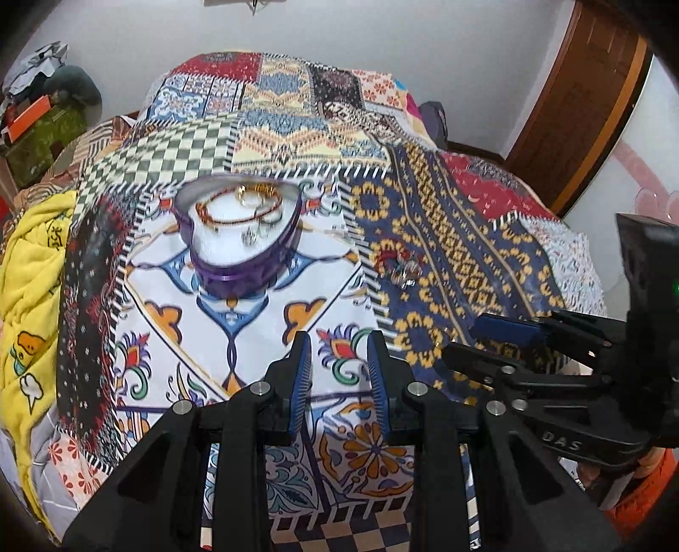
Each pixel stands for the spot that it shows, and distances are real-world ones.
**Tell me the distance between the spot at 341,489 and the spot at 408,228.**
Looks like 224 mm.

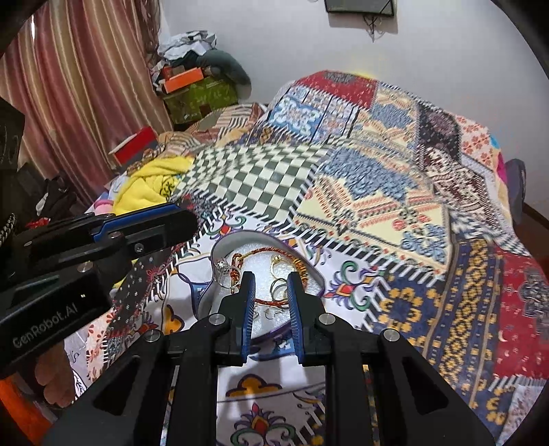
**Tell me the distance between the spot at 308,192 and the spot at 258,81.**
Looks like 1590 mm.

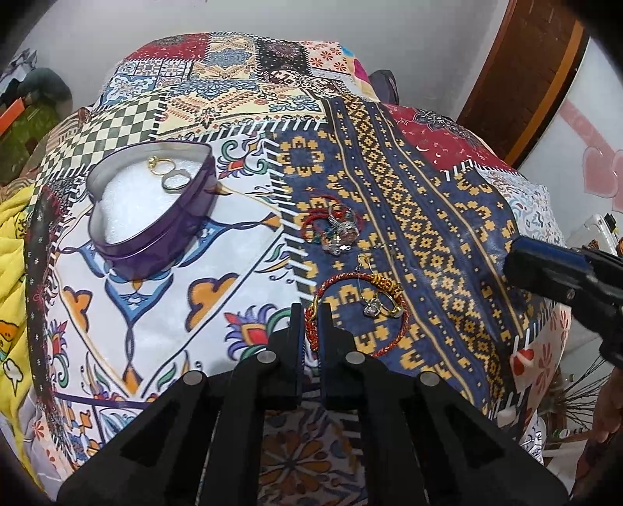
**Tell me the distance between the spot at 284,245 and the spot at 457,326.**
Looks like 127 mm.

